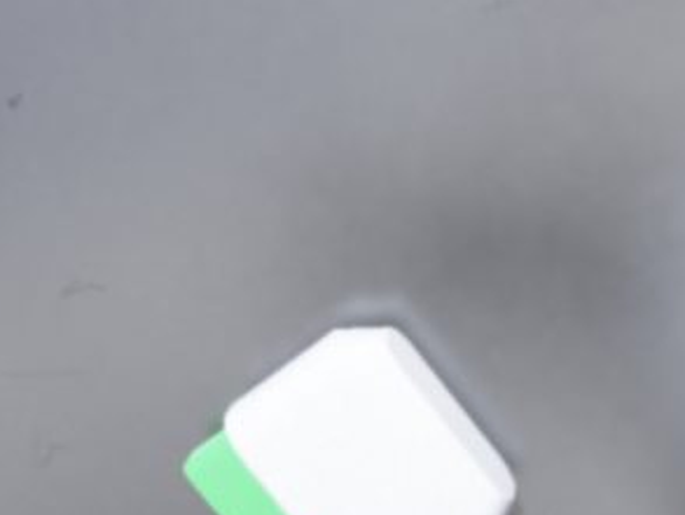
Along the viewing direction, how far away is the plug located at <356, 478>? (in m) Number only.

0.21

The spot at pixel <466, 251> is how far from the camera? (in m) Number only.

0.21

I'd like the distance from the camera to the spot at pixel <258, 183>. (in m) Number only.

0.21

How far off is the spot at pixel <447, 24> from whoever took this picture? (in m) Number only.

0.20

